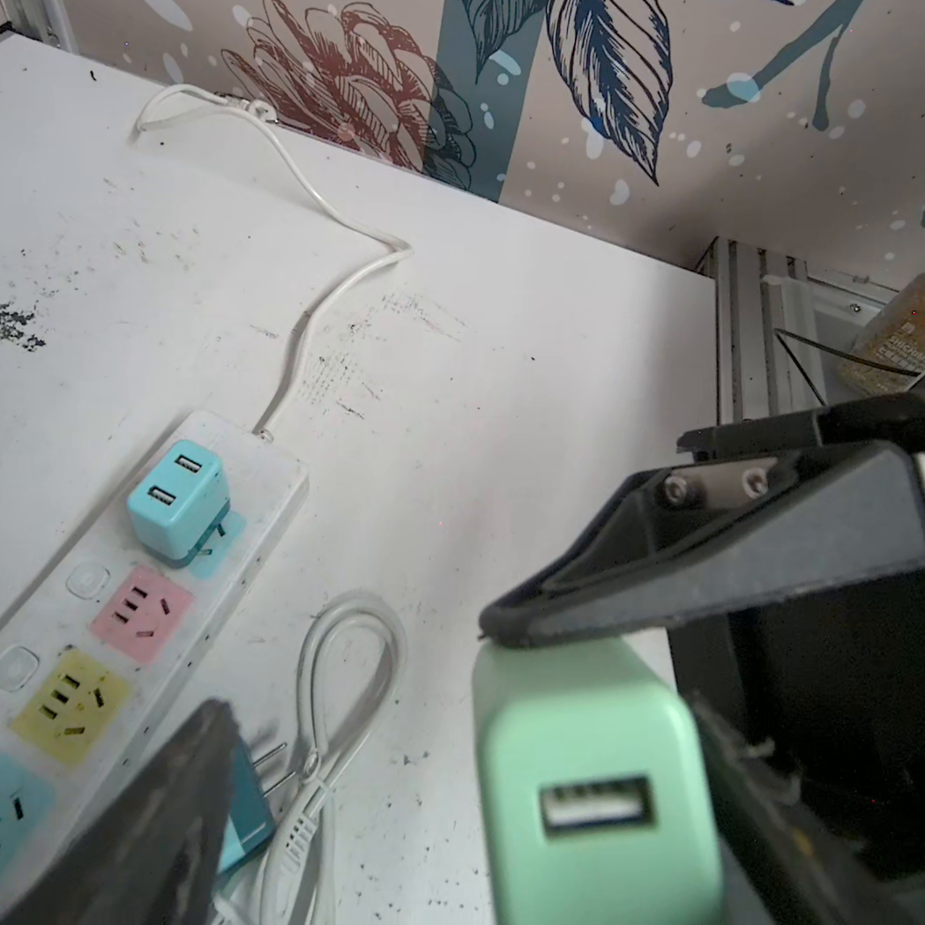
<question>Suppose a laser rangefinder on the camera measures both. Which reflection returns sooner, the green plug at (594, 790) or the power strip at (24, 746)?</question>
<answer>the green plug</answer>
<question>Moving the center of a region of interest from the power strip over to the green plug at (594, 790), is the horizontal move to the left or right?</question>
<answer>right</answer>
<question>Were the wrist camera rolled upside down about its lens axis, would the green plug at (594, 790) show up to the right or left of the blue plug at (177, 503)?</question>
<answer>left</answer>
<question>From the camera's view, is the claim 'the blue plug at (177, 503) is not left of the power strip' mistaken?</question>
<answer>no</answer>
<question>Would a student be correct in claiming the camera is closer to the green plug at (594, 790) than to the power strip?</question>
<answer>yes</answer>
